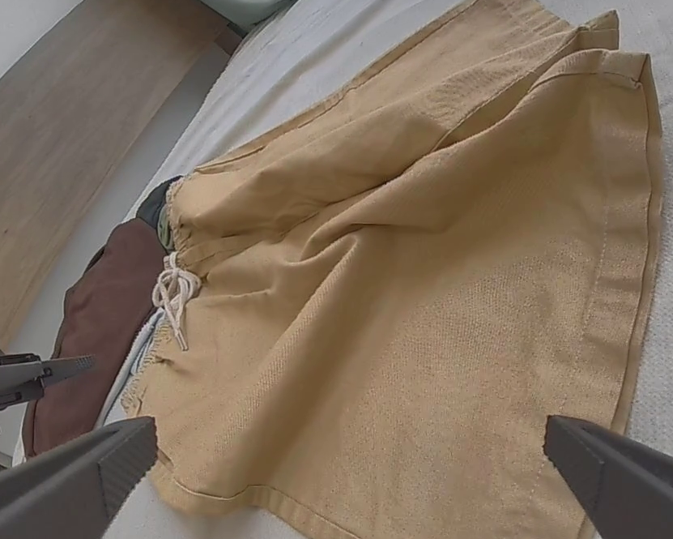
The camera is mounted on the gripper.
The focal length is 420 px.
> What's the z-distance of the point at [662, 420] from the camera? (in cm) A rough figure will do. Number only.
12
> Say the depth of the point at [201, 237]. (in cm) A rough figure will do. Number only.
44
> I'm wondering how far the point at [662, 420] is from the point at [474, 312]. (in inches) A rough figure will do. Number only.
4
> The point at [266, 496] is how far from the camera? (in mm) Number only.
225
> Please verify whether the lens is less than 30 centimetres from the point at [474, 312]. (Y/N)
Y
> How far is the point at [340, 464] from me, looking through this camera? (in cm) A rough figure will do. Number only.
20
